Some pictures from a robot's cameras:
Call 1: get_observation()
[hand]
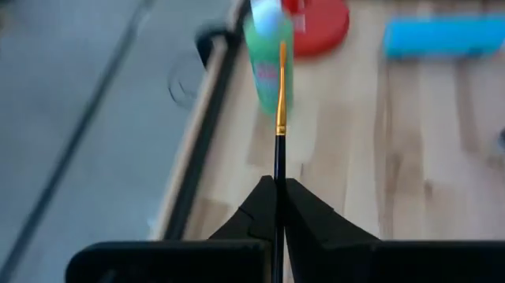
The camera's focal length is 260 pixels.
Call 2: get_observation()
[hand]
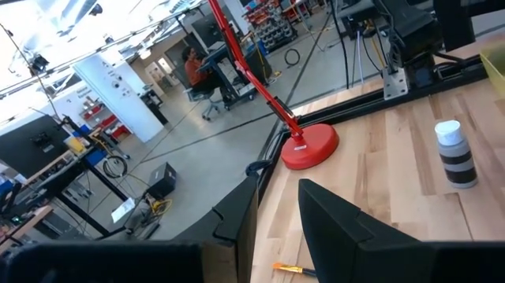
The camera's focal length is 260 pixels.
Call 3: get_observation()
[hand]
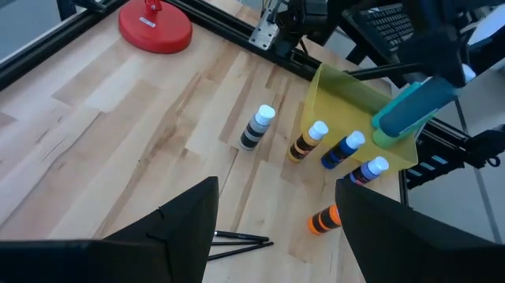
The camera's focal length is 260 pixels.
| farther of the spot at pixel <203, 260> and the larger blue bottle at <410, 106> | larger blue bottle at <410, 106> |
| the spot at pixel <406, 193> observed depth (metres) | 0.56 |
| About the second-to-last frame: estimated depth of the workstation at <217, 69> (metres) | 4.09 |
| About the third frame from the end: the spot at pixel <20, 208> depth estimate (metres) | 1.30 |
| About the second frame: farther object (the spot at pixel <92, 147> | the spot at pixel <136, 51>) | spot at pixel <136, 51> |
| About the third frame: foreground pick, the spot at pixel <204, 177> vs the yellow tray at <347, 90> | spot at pixel <204, 177> |
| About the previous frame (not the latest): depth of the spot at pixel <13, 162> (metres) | 2.17 |
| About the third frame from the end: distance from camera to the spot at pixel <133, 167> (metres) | 1.30 |
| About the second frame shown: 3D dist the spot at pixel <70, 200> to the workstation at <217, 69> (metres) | 2.66 |
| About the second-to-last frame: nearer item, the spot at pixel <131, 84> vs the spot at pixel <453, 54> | spot at pixel <453, 54> |
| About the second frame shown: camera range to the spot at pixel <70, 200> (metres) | 2.59 |
